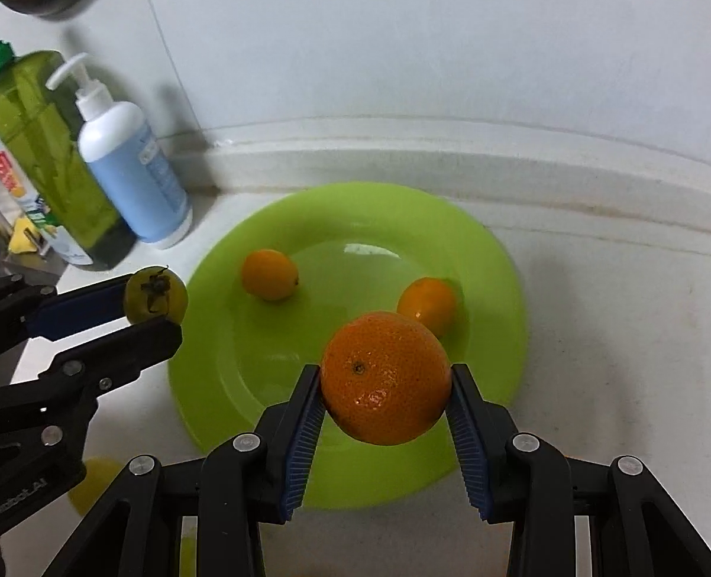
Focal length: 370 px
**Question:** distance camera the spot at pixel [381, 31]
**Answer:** 192 millimeters

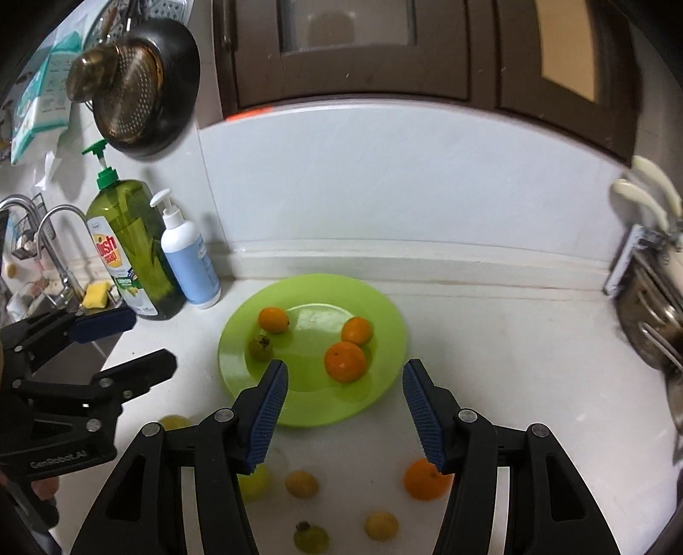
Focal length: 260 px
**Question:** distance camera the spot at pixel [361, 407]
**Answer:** 232 millimeters

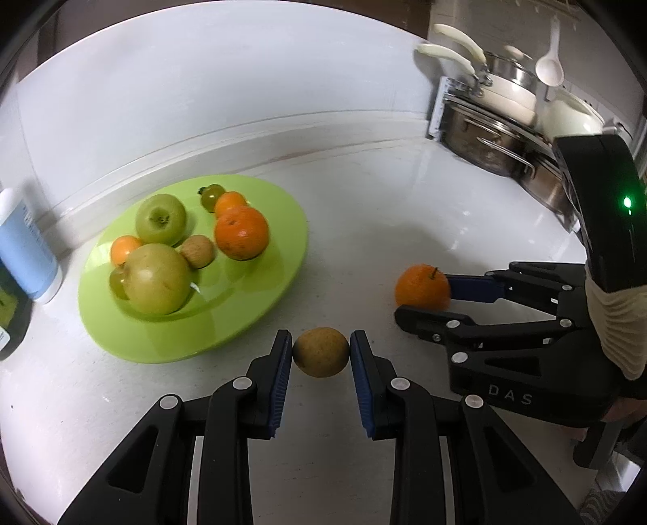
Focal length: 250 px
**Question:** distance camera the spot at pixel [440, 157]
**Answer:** 416 millimeters

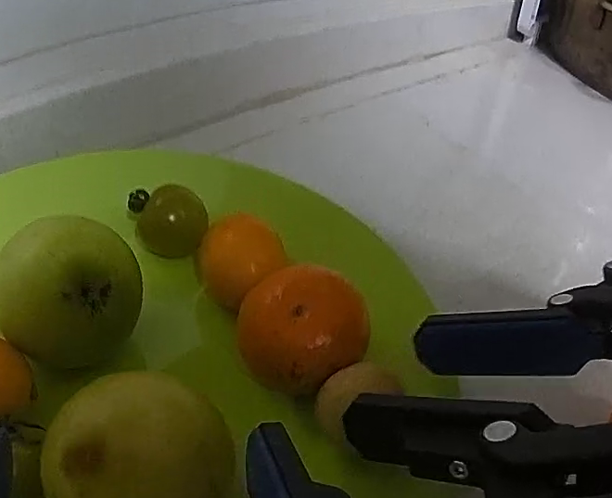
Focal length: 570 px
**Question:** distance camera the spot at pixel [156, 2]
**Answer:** 271 millimeters

